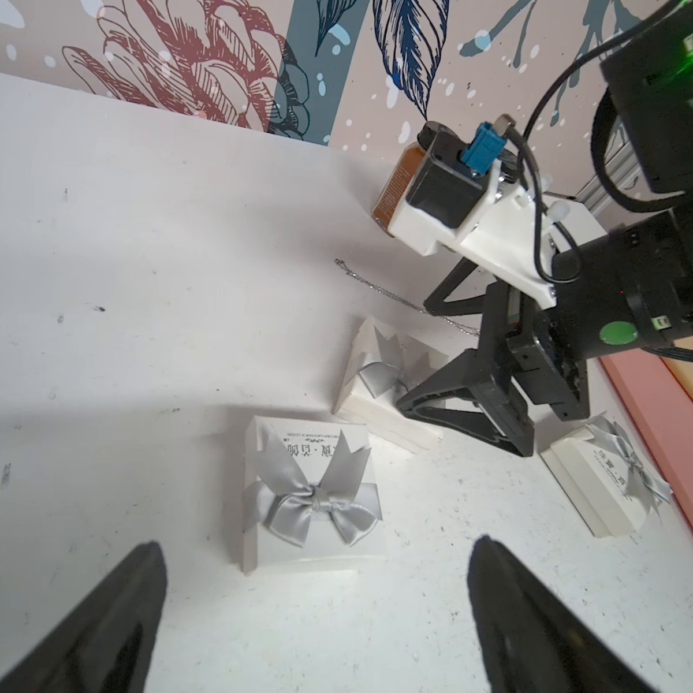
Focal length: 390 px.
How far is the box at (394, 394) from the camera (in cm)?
29.4
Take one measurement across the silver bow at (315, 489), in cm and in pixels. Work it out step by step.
True size ~ 7.4 cm
Edges: (252, 483), (378, 495)
Apparent size = sqrt((378 - 252)**2 + (495 - 483)**2) = 127 px
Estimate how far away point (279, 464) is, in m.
0.21
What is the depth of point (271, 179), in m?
0.42
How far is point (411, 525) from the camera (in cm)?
26.4
